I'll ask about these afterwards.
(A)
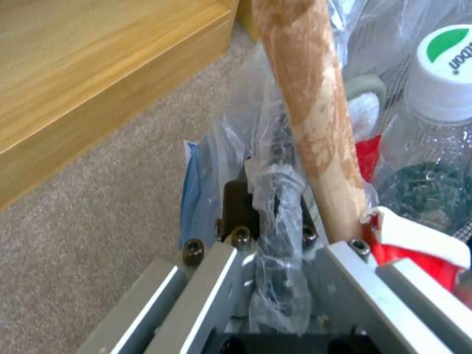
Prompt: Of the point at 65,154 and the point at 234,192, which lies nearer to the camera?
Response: The point at 234,192.

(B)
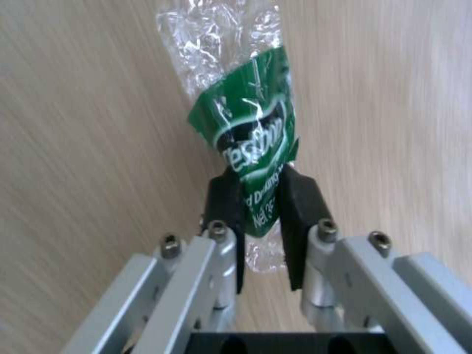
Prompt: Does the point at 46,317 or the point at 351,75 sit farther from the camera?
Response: The point at 351,75.

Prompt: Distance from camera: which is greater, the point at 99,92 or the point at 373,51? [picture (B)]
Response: The point at 373,51.

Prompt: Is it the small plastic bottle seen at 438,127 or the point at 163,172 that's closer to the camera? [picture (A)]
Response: The small plastic bottle seen at 438,127.

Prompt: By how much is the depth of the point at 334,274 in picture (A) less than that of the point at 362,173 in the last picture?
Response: 143mm.

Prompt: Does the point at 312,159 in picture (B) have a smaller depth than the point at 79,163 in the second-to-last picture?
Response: Yes.

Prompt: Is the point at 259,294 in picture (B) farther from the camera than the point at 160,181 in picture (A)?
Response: No.

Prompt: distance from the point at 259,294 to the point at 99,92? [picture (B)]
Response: Roughly 147mm.

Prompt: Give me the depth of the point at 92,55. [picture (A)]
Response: Roughly 352mm.

